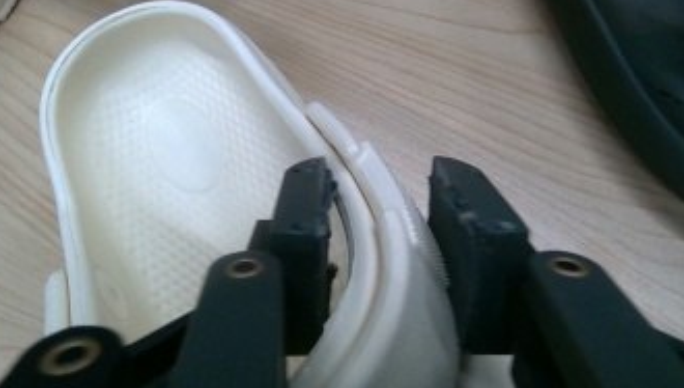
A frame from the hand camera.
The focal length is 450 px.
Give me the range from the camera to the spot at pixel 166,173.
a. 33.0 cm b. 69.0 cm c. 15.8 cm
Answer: c
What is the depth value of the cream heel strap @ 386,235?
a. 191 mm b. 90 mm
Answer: b
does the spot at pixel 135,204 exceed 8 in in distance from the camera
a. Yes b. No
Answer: b
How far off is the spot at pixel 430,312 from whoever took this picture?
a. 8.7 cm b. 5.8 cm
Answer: a
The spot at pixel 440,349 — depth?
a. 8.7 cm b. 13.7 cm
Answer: a
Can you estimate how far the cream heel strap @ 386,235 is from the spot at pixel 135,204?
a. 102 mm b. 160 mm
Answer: a
